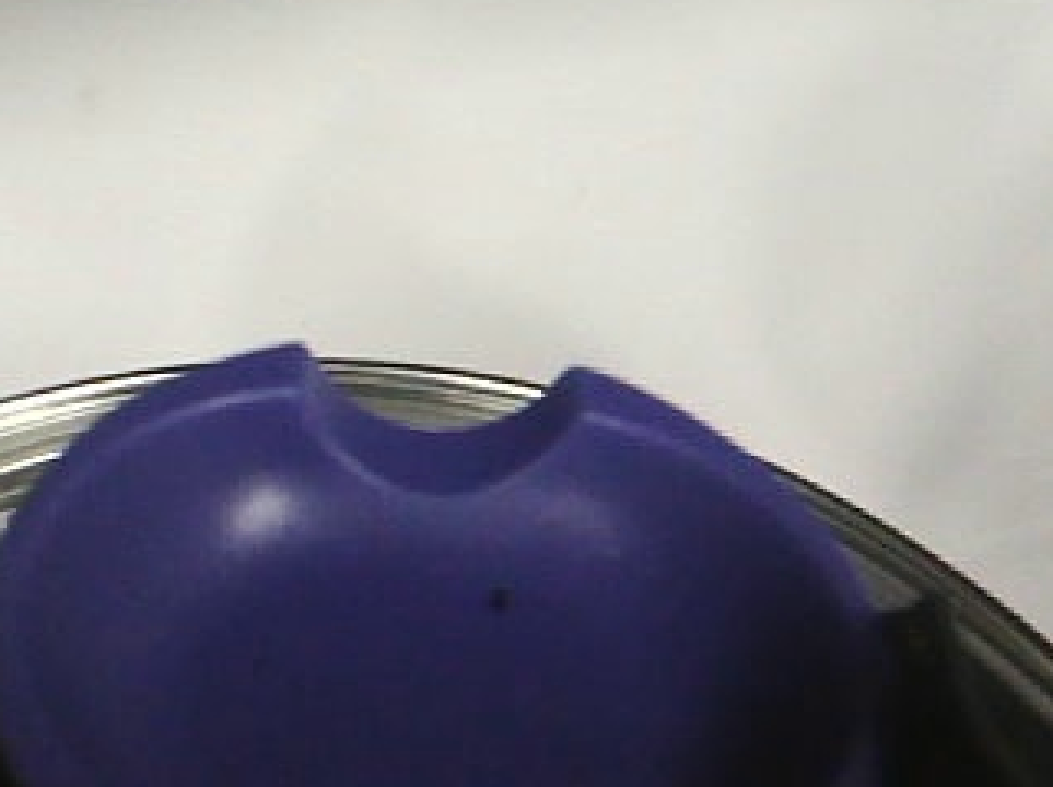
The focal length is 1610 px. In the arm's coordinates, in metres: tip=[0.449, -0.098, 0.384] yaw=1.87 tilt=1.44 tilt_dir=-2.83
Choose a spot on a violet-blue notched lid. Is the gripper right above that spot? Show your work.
Violet-blue notched lid: at (467, 736)
Where the gripper would land: (458, 712)
Error right in the image ≈ 0.001 m
Error up in the image ≈ -0.004 m
Image right, in the arm's axes = (cos(yaw), sin(yaw)) = (cos(1.87), sin(1.87)) = (-0.295, 0.956)
Image up, in the arm's axes = (-sin(yaw), cos(yaw)) = (-0.956, -0.295)
Move = error right × image right + error up × image up = 0.001 × (-0.295, 0.956) + (-0.004) × (-0.956, -0.295) = (0.004, 0.002) m
Target = tip + move = (0.449, -0.098) + (0.004, 0.002) = (0.453, -0.096) m
Length of the move = √(0.004² + 0.002²) = 0.004 m
Lined up (within 0.02 m)? 0.004 < 0.02, so yes
